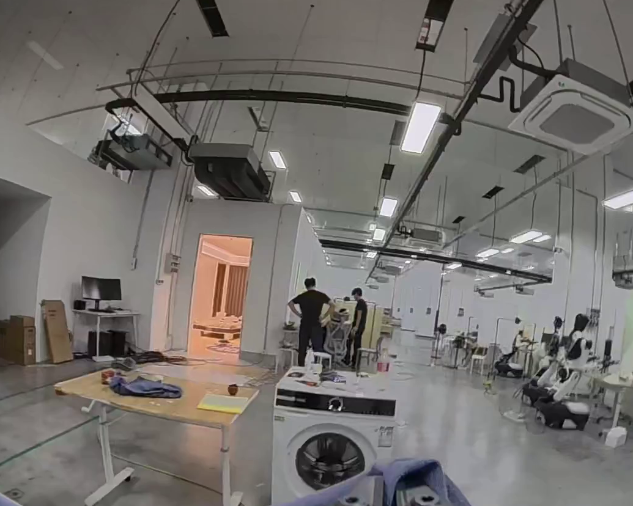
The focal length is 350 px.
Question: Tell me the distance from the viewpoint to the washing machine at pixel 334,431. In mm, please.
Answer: 1490 mm, roughly.

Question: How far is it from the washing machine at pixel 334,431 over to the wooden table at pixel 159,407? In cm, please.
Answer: Roughly 83.0 cm in a straight line.

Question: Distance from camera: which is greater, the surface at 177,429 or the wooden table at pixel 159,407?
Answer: the surface at 177,429

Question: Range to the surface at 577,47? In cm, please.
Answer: The surface at 577,47 sits about 344.4 cm away.

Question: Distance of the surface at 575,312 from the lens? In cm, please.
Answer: Somewhere near 527.5 cm.

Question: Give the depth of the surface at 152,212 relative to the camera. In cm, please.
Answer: Roughly 629.8 cm.

